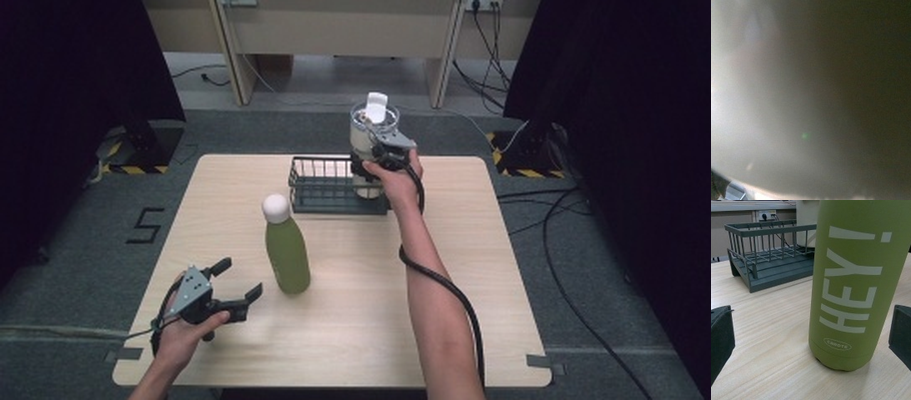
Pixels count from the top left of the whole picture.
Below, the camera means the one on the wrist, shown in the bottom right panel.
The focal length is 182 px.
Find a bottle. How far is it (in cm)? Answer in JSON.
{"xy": [859, 283], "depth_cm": 12.5}
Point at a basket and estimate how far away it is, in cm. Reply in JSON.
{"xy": [767, 262], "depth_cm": 36.6}
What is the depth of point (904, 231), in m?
0.11
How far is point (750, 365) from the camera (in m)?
0.18
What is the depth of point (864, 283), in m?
0.12
